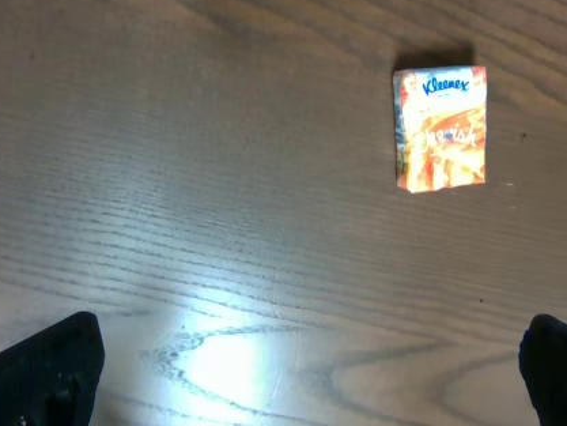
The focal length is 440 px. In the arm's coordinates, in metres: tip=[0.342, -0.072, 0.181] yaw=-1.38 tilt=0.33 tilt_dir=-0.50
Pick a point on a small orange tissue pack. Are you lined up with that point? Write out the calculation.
Small orange tissue pack: at (439, 94)
Where the gripper would land: (241, 176)
Offset right in the picture ≈ 0.115 m
Offset up in the picture ≈ 0.051 m
Picture right, in the arm's axes = (cos(yaw), sin(yaw)) = (cos(-1.38), sin(-1.38)) = (0.190, -0.982)
Picture up, in the arm's axes = (-sin(yaw), cos(yaw)) = (0.982, 0.190)
Move = offset right * picture right + offset up * picture up = 0.115 * (0.190, -0.982) + 0.051 * (0.982, 0.190) = (0.072, -0.103) m
Goal = tip + move = (0.342, -0.072) + (0.072, -0.103) = (0.414, -0.175) m
Distance to move = sqrt(0.072^2 + (-0.103)^2) = 0.126 m
Lined up (within 0.02 m)? 0.126 >= 0.02, so no
